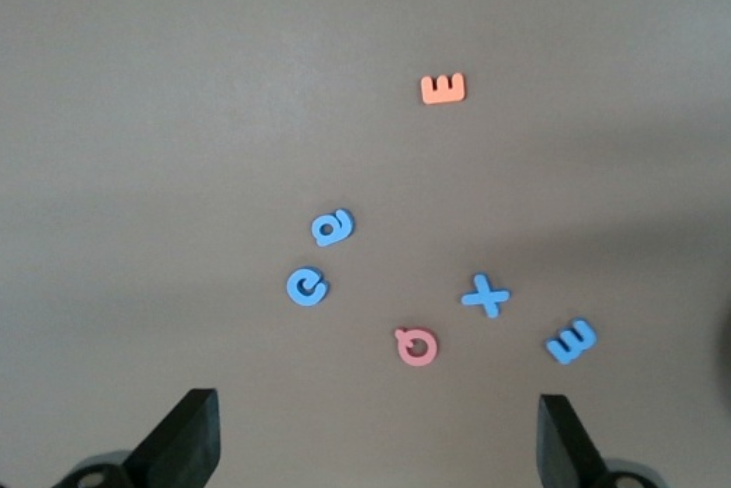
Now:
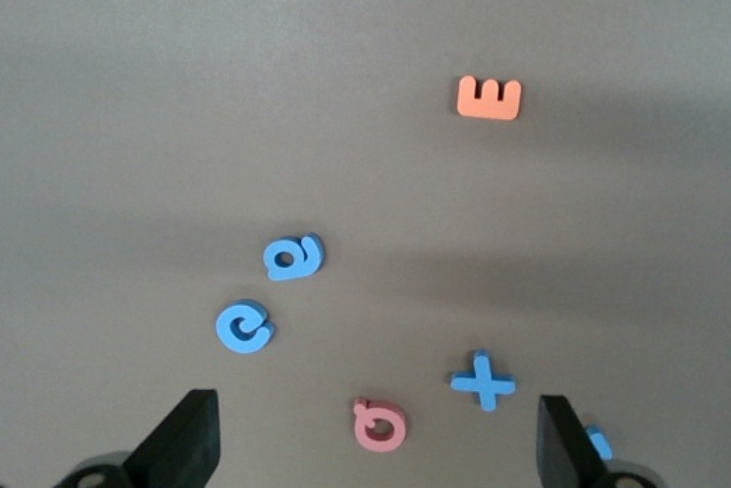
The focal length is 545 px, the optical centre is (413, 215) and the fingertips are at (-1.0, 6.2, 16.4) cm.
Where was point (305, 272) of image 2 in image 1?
[343, 235]
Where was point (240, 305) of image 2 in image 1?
[301, 269]
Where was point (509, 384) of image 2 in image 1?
[504, 294]
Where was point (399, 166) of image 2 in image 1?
[393, 146]
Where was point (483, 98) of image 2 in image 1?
[439, 89]
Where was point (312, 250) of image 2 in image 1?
[344, 218]
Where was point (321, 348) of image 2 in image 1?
[363, 291]
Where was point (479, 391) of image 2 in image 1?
[483, 303]
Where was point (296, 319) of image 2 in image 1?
[342, 271]
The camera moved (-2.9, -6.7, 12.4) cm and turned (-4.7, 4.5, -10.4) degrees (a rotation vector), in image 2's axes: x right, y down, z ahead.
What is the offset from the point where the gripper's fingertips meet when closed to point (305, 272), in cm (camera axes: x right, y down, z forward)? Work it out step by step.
Match in image 1: (343, 235)
Lens distortion: small
Corrected for the turn = (343, 235) rotated by (4.7, -4.5, 10.4) degrees = (301, 173)
Disparity in y = 173 - 272 = -99 px
Pixels from centre = 173 - 215 = -42 px
Depth = (focal length × move down - pixels from centre × move ahead) / disparity = (545 × (-6.7) - (-42) × 12.4) / (-99) = (-3651.5 - (-520.8)) / (-99) = -3130.7 / (-99) = 31.6 cm
Right of the camera = (x - centre x) × depth / focal length = (305 - 413) × 31.6 / 545 = -6.3 cm
Down from the camera = (y - centre y) × depth / focal length = (272 - 215) × 31.6 / 545 = 3.3 cm
From the fingertips = (right, down, depth) - fingertips = (-6.3, 3.3, 31.6) - (-1.0, 6.2, 16.4) = (-5.3, -2.9, 15.2) cm
Between the fingers? no
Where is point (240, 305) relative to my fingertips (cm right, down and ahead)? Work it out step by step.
Match in image 1: (301, 269)
Lens distortion: small
Corrected for the turn = (301, 269) rotated by (4.7, -4.5, 10.4) degrees = (252, 200)
Disparity in y = 200 - 305 = -105 px
Pixels from centre = 200 - 215 = -15 px
Depth = (focal length × move down - pixels from centre × move ahead) / disparity = (545 × (-6.7) - (-15) × 12.4) / (-105) = (-3651.5 - (-186)) / (-105) = -3465.5 / (-105) = 33.0 cm
Right of the camera = (x - centre x) × depth / focal length = (240 - 413) × 33.0 / 545 = -10.5 cm
Down from the camera = (y - centre y) × depth / focal length = (305 - 215) × 33.0 / 545 = 5.4 cm
From the fingertips = (right, down, depth) - fingertips = (-10.5, 5.4, 33.0) - (-1.0, 6.2, 16.4) = (-9.5, -0.8, 16.6) cm
Between the fingers? no
